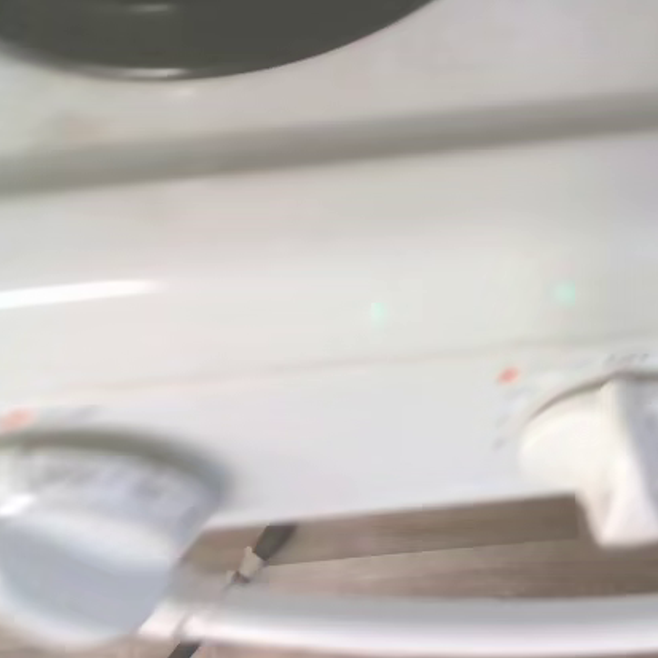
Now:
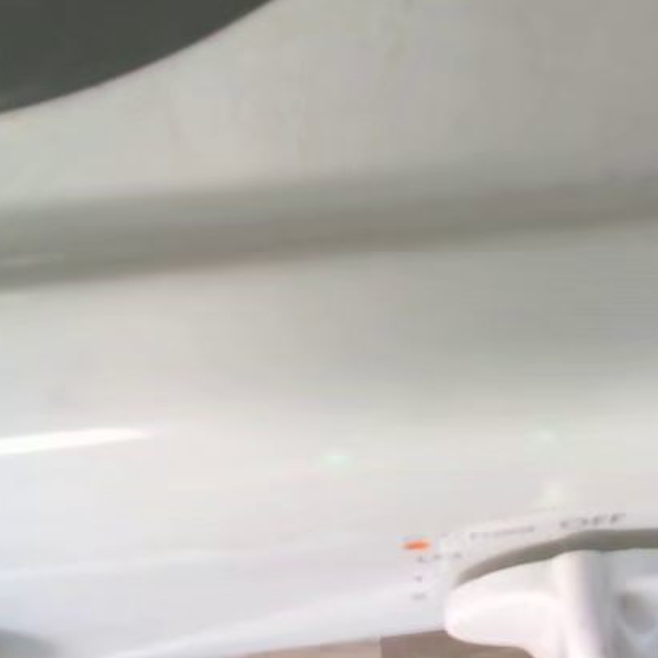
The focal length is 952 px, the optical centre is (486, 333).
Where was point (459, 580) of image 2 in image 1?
[532, 416]
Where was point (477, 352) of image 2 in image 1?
[563, 210]
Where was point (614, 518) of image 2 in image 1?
[642, 358]
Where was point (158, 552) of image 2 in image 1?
[343, 359]
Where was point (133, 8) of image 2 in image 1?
[349, 2]
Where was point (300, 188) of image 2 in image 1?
[449, 115]
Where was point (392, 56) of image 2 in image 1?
[509, 34]
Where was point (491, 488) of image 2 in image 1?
[566, 312]
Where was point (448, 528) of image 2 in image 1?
[532, 353]
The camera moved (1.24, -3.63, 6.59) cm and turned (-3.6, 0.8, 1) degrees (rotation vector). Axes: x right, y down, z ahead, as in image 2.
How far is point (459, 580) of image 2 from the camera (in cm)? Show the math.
In image 1: (532, 416)
Lens distortion: small
Corrected for the turn = (532, 416) rotated by (3.6, -0.8, -1) degrees = (519, 355)
Parallax in y = 355 - 580 = -225 px
Pixels from centre = 355 - 333 = 22 px
Depth = (focal length × move down - pixels from centre × move ahead) / parallax = (952 × (-3.63) - 22 × 6.59) / (-225) = (-3455.76 - 144.98) / (-225) = -3600.74 / (-225) = 16.0 cm
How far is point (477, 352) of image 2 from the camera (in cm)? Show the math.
In image 1: (563, 210)
Lens distortion: small
Corrected for the turn = (563, 210) rotated by (3.6, -0.8, -1) degrees = (548, 148)
Parallax in y = 148 - 352 = -204 px
Pixels from centre = 148 - 333 = -185 px
Depth = (focal length × move down - pixels from centre × move ahead) / parallax = (952 × (-3.63) - (-185) × 6.59) / (-204) = (-3455.76 - (-1219.15)) / (-204) = -2236.61 / (-204) = 11.0 cm
